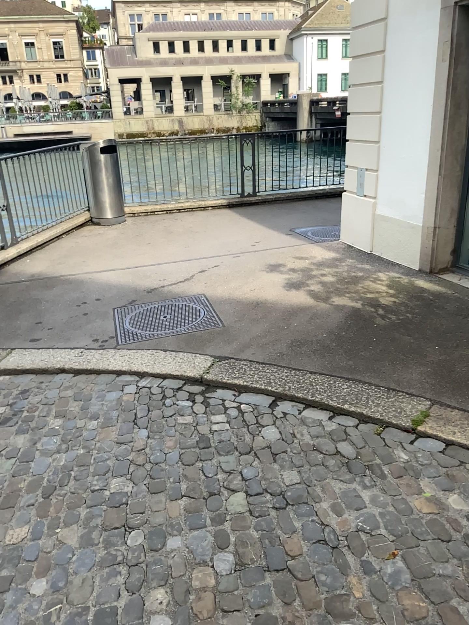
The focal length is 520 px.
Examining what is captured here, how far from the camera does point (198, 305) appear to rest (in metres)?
4.50

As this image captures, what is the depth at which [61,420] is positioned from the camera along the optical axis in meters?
3.02

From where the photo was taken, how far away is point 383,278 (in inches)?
191

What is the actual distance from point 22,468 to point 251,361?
1.54 m

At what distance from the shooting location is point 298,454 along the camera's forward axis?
256 centimetres

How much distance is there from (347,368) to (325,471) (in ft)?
3.24

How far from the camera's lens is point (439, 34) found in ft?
13.7

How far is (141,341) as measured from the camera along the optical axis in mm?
3930

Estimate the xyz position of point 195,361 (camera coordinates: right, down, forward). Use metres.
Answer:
(-0.26, 0.38, 3.57)

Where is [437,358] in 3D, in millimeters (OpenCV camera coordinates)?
(1291, 337, 3307)

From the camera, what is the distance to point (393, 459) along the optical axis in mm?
2449

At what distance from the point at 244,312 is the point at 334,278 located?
1.14 m

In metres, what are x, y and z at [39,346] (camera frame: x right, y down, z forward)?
(-1.48, 0.31, 3.96)

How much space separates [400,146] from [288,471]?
3.65 metres

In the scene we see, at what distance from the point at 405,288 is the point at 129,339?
7.85 feet

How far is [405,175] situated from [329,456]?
128 inches

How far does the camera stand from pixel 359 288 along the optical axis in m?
4.64

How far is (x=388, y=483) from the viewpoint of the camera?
2.28 m
